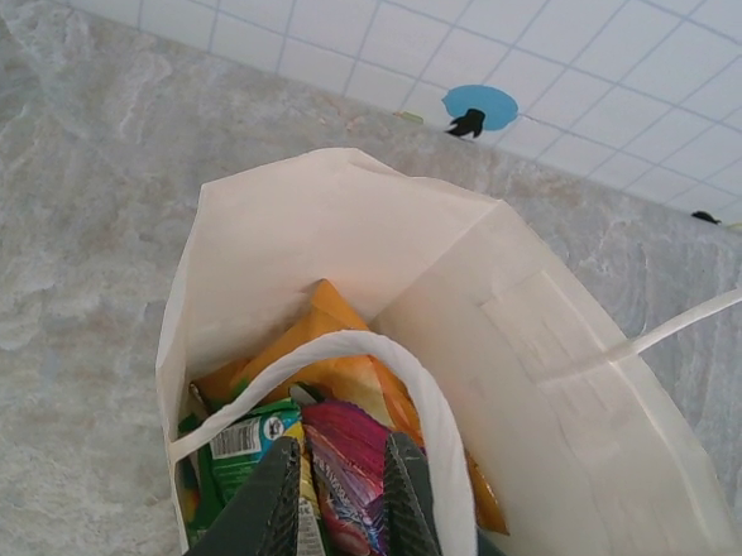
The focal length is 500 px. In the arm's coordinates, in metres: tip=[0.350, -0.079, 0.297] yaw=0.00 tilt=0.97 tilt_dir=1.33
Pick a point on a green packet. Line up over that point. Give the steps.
Green packet: at (237, 445)
Spot straight below the gripper: (205, 507)
Error right in the image ≈ 0.003 m
Error up in the image ≈ 0.026 m
Image right, in the arm's axes = (cos(yaw), sin(yaw)) = (cos(0.00), sin(0.00)) = (1.000, 0.000)
Image up, in the arm's axes = (-sin(yaw), cos(yaw)) = (0.000, 1.000)
Move = error right · image right + error up · image up = 0.003 · (1.000, 0.000) + 0.026 · (0.000, 1.000) = (0.003, 0.026) m
New position = tip + move = (0.350, -0.079) + (0.003, 0.026) = (0.353, -0.053) m
Distance to move = √(0.003² + 0.026²) = 0.026 m
Lined up to begin with (within 0.02 m)? 0.026 ≥ 0.02, so no
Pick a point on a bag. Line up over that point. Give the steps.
Bag: at (312, 224)
Spot straight below the gripper: (205, 507)
Error right in the image ≈ 0.013 m
Error up in the image ≈ 0.099 m
Image right, in the arm's axes = (cos(yaw), sin(yaw)) = (cos(0.00), sin(0.00)) = (1.000, 0.000)
Image up, in the arm's axes = (-sin(yaw), cos(yaw)) = (0.000, 1.000)
Move = error right · image right + error up · image up = 0.013 · (1.000, 0.000) + 0.099 · (0.000, 1.000) = (0.013, 0.099) m
New position = tip + move = (0.350, -0.079) + (0.013, 0.099) = (0.363, 0.020) m
Distance to move = √(0.013² + 0.099²) = 0.100 m
Lined up to begin with (within 0.02 m)? 0.100 ≥ 0.02, so no
